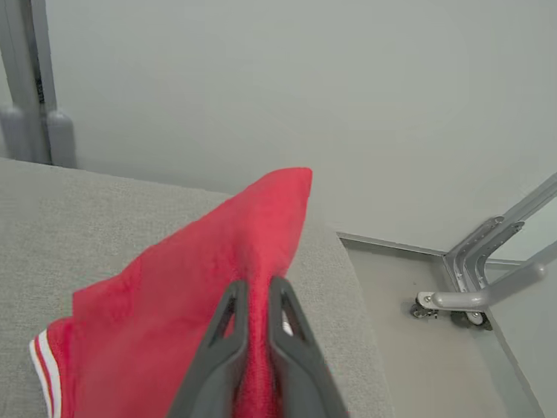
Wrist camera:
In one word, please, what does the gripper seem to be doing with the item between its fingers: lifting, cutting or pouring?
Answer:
Lifting
Tell me if the surface at (549, 297) is nearer to the camera than 200 centimetres. (Y/N)
Answer:
Y
From where the camera stands, is the surface at (251, 155) or the surface at (23, 287) closer?
Answer:
the surface at (23, 287)
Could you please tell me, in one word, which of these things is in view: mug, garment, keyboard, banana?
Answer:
Garment
the depth at the metal frame leg @ (475, 299)? Round it. Spell it out.
Answer:
eighty-six centimetres
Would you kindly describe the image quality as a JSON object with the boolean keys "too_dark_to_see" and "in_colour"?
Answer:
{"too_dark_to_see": false, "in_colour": true}
